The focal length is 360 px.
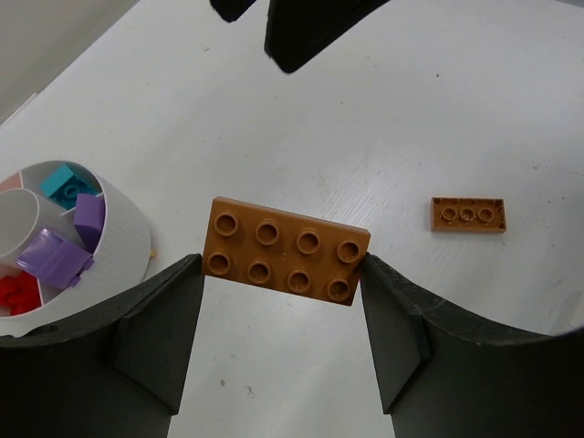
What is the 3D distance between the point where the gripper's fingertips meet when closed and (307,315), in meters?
0.199

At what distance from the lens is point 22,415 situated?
5.5 centimetres

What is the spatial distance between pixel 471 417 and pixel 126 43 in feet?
2.058

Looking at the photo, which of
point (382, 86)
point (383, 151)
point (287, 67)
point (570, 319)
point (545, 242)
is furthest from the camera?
point (382, 86)

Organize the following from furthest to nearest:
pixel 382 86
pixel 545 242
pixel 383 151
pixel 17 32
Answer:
pixel 17 32 > pixel 382 86 > pixel 383 151 > pixel 545 242

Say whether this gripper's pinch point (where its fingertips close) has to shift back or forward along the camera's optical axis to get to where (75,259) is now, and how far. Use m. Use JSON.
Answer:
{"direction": "forward", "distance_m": 0.113}

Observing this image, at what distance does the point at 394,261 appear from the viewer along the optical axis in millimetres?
340

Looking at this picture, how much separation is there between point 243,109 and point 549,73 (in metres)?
0.349

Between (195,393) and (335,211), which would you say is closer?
(195,393)

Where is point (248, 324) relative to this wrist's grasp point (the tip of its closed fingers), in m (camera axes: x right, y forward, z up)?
(-0.038, 0.192, -0.080)

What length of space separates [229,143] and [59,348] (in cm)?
38.7

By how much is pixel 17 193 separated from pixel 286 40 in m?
0.308

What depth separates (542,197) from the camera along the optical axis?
13.31 inches

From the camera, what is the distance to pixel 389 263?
34.0 centimetres

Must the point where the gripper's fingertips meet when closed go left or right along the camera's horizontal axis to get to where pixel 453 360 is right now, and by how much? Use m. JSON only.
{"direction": "right", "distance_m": 0.034}

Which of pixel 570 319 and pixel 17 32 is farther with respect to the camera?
pixel 17 32

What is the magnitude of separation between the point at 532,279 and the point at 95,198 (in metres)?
0.388

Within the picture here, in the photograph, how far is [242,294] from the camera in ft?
1.158

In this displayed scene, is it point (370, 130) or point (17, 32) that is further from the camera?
point (17, 32)

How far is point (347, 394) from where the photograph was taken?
0.304 metres

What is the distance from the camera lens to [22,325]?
29.1 cm

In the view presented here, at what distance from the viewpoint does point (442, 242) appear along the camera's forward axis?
0.339 metres

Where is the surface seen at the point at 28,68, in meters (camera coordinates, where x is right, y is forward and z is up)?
(-0.396, 0.527, 0.231)

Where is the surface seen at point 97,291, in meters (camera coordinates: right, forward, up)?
(-0.170, 0.305, -0.058)

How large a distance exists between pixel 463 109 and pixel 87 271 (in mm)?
401

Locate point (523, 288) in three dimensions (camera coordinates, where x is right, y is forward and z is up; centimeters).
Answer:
(20.1, 31.1, -5.7)

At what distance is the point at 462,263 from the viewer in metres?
0.328
